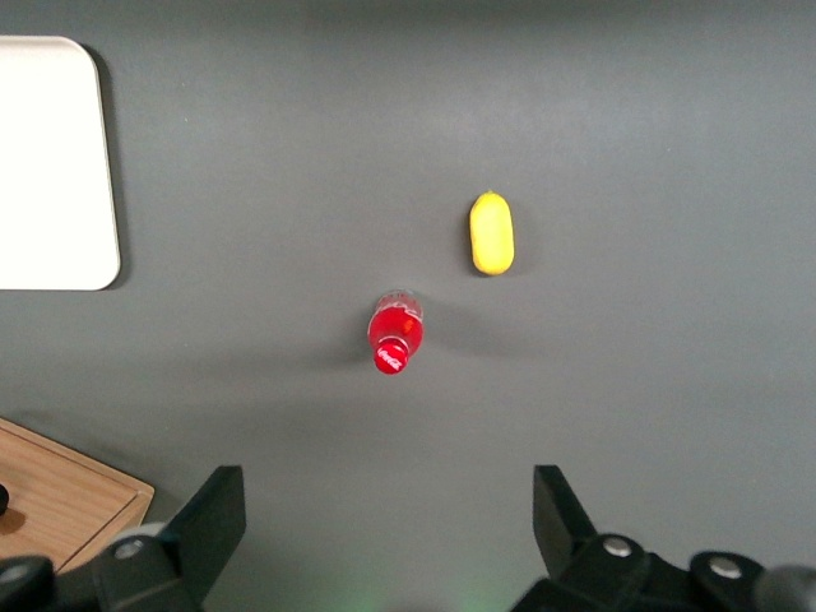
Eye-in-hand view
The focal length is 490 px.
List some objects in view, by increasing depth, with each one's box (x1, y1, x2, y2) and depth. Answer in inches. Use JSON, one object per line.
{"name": "red soda bottle", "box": [368, 289, 423, 375], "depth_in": 17.3}
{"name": "white tray", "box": [0, 37, 120, 291], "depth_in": 21.8}

